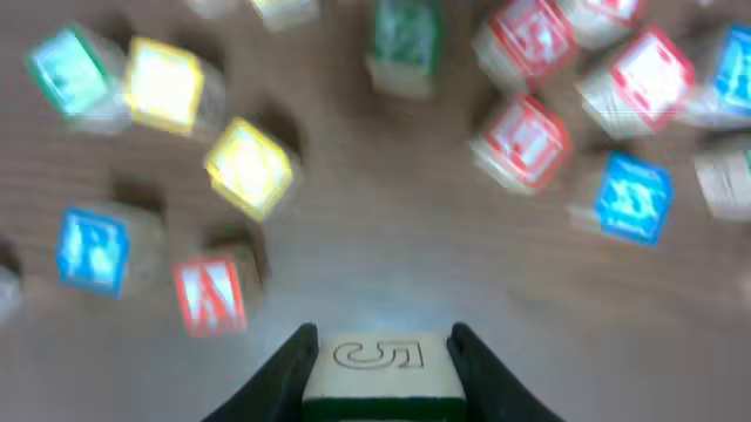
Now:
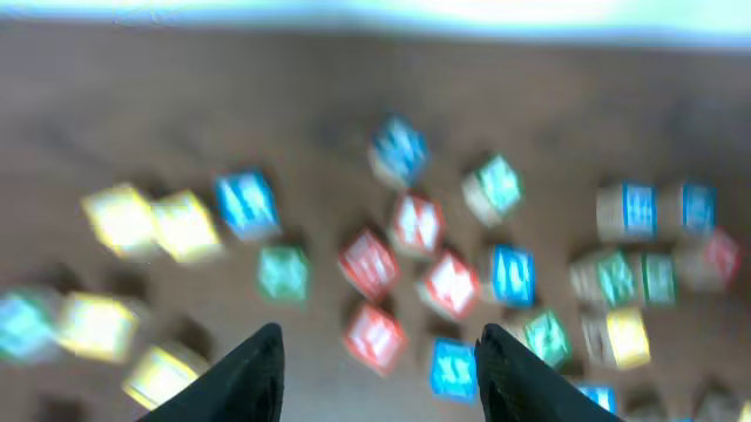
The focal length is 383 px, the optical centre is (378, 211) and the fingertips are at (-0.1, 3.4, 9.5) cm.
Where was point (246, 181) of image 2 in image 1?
out of view
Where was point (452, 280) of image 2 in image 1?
[655, 68]
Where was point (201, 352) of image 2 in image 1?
[291, 144]
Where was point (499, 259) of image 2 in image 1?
[731, 49]
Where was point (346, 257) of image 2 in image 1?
[499, 21]
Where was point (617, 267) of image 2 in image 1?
out of view
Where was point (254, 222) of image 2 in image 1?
out of view
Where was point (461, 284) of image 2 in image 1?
[669, 76]
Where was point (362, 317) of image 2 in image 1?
[508, 110]
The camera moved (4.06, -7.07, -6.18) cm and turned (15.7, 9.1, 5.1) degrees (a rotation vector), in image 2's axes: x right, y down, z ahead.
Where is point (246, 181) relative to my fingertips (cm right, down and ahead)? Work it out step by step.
Same point in image 1: out of view, so can't triangulate
Depth by eye ~ 25.5 cm
Right of the camera = (x - centre x) * depth / focal length = (246 - 378) * 25.5 / 383 = -8.8 cm
Down from the camera = (y - centre y) * depth / focal length = (181 - 211) * 25.5 / 383 = -2.0 cm
Offset = (right, down, depth) - fingertips = (-8.8, -2.0, 25.5) - (-0.1, 3.4, 9.5) = (-8.7, -5.4, 16.0) cm
Would closing now pinch that exact spot? no
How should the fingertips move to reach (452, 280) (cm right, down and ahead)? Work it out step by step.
Same point in image 1: (655, 68)
Lens distortion: small
Corrected for the turn = (655, 68) rotated by (-15.7, -9.1, -5.1) degrees = (550, 169)
Shift in y = 169 - 280 = -111 px
Pixels from centre = 169 - 211 = -42 px
Depth = (focal length * move down - pixels from centre * move ahead) / shift = (383 * (-7.07) - (-42) * (-6.18)) / (-111) = (-2707.81 - 259.56) / (-111) = -2967.37 / (-111) = 26.7 cm
Right of the camera = (x - centre x) * depth / focal length = (452 - 378) * 26.7 / 383 = 5.2 cm
Down from the camera = (y - centre y) * depth / focal length = (280 - 211) * 26.7 / 383 = 4.8 cm
Offset = (right, down, depth) - fingertips = (5.2, 4.8, 26.7) - (-0.1, 3.4, 9.5) = (5.3, 1.4, 17.2) cm
Would closing now pinch that exact spot? no
